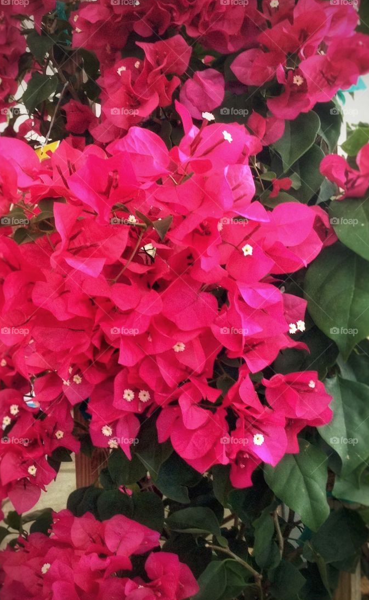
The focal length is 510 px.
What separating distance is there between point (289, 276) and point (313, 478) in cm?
24

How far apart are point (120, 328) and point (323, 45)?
1.38 feet

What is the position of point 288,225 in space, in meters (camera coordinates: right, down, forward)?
(0.11, -0.08, 0.56)

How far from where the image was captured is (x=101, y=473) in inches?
27.1

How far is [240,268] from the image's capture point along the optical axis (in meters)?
0.54

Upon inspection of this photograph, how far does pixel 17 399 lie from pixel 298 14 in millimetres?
568

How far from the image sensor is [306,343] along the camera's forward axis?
63 cm

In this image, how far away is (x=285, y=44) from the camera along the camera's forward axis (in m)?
0.62

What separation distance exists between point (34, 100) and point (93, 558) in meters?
0.58

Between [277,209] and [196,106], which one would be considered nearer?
[277,209]

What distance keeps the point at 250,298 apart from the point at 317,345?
148 millimetres

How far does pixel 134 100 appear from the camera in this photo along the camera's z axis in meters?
0.65

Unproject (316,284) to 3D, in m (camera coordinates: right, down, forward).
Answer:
(0.16, -0.02, 0.62)

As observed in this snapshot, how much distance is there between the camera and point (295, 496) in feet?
1.95

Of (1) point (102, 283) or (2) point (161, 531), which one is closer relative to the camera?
(1) point (102, 283)

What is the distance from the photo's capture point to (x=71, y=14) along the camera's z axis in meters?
0.70

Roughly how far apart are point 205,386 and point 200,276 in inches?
5.0

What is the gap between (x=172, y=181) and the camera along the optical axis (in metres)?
0.53

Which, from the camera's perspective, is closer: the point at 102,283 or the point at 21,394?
the point at 102,283

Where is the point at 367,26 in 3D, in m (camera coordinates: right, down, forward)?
(0.21, -0.32, 0.60)

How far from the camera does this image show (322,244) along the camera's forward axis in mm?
602
